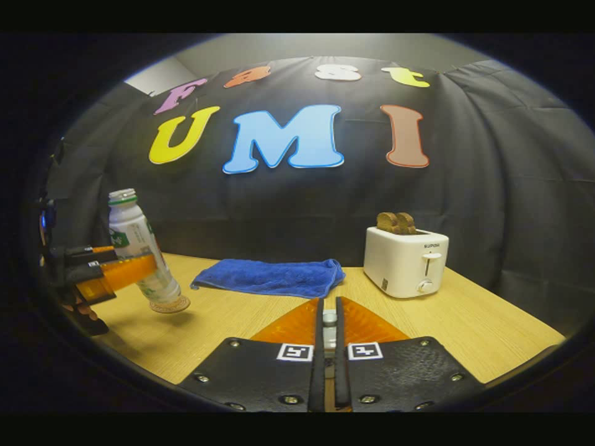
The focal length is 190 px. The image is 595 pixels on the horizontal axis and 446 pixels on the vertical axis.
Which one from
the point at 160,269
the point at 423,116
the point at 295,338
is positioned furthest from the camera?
the point at 423,116

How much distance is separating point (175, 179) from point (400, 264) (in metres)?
0.764

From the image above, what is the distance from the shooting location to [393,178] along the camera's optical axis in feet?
1.526

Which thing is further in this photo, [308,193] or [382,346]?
[308,193]

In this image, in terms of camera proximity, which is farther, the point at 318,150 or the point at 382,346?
the point at 318,150

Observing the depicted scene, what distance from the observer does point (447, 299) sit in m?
0.274

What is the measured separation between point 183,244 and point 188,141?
1.444ft

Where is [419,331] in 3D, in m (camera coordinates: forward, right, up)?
(0.201, 0.194, -0.196)

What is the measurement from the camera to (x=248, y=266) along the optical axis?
0.477 metres

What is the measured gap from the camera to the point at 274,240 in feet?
1.770

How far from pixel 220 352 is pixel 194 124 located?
30.41 inches

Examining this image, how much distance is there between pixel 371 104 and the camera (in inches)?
17.14

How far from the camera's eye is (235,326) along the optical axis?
9.94 inches

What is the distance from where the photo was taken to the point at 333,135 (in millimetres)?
470

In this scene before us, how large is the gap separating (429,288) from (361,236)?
25.7cm

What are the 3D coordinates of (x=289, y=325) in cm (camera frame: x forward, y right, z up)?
(9.4, -0.6, -6.7)

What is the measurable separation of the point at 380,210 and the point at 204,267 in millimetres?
568

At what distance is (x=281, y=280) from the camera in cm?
41.0

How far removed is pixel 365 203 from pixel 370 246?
133 millimetres

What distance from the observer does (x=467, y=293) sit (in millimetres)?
268

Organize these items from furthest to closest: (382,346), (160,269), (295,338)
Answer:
(160,269), (295,338), (382,346)

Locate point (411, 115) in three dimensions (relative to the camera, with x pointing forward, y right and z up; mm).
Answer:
(416, 358, 423)

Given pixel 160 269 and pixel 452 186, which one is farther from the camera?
pixel 452 186
